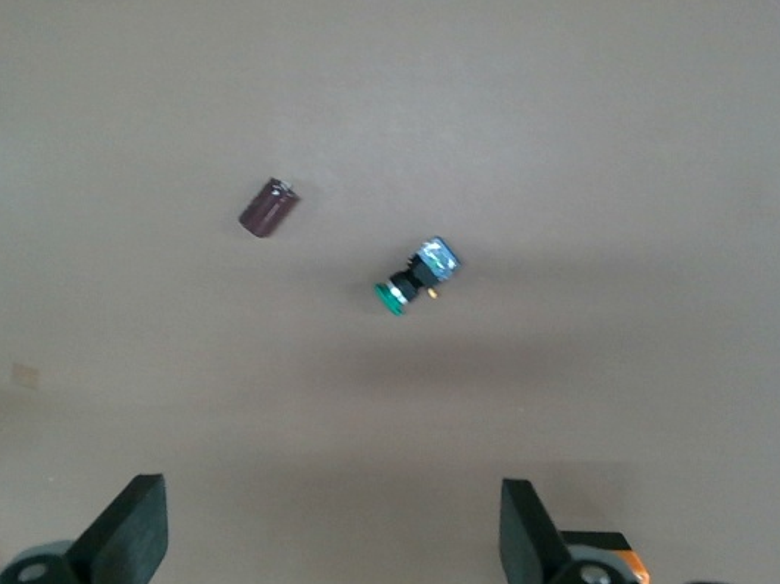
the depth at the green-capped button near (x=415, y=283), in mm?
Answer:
525 millimetres
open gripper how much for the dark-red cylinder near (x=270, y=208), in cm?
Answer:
3.4 centimetres
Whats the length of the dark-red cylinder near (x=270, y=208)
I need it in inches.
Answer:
2.2 inches
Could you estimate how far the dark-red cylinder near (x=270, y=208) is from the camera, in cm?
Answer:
52.6 centimetres
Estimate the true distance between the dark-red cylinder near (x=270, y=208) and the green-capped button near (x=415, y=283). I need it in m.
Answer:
0.151 metres
